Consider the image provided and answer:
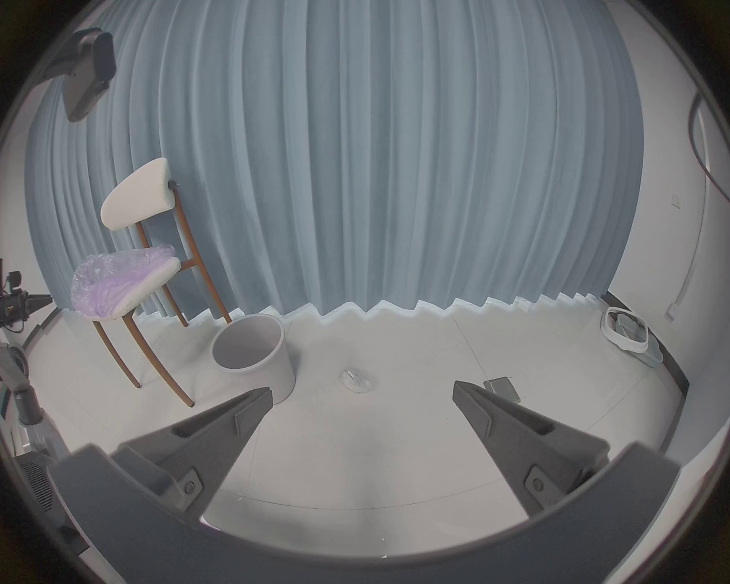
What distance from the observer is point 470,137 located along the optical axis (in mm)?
526

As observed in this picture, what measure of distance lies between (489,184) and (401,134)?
0.379 metres

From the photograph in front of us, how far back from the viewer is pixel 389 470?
394 millimetres

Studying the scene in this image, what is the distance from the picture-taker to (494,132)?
0.500m

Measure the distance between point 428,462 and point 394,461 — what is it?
9.0 centimetres

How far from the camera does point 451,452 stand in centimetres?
41.6

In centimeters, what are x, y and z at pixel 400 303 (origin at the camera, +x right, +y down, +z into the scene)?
(17.3, 4.9, 94.2)

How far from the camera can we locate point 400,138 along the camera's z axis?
0.549m

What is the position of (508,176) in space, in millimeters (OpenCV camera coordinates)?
(554, -445, 586)

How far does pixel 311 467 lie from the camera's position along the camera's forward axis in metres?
0.401

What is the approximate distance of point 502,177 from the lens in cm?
59.1

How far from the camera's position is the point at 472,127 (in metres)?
0.503

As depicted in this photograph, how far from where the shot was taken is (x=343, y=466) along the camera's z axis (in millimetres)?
407

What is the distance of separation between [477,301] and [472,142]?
2.351ft

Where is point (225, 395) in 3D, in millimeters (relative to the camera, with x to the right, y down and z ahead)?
(-497, 367, 564)
